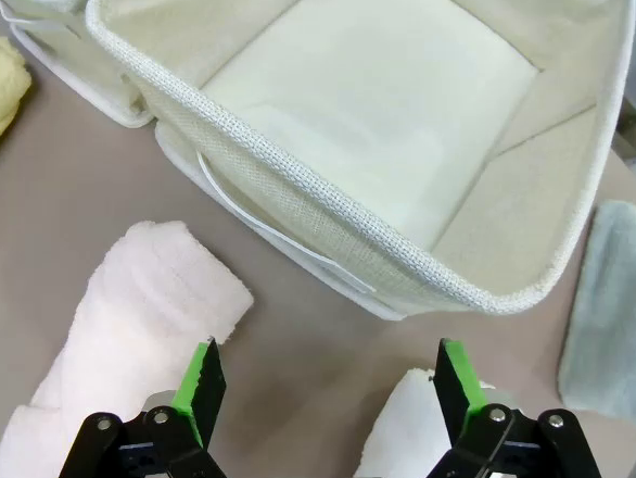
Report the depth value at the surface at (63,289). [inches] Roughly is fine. 9 in
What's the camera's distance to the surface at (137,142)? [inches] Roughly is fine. 10 in
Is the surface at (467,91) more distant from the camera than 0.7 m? Nope
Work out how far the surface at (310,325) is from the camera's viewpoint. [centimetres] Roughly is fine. 25 cm
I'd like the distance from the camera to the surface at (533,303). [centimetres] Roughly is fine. 12 cm
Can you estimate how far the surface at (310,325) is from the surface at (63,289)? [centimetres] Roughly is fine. 17 cm
